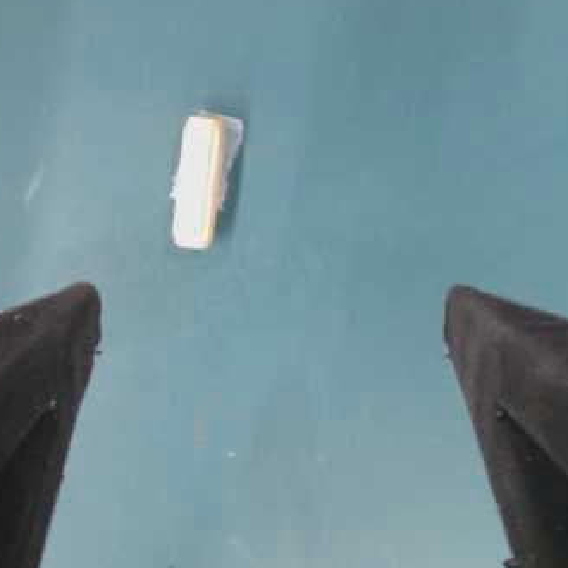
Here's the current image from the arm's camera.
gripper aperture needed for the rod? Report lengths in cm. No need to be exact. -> About 1 cm.
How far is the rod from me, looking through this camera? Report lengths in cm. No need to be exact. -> About 20 cm.
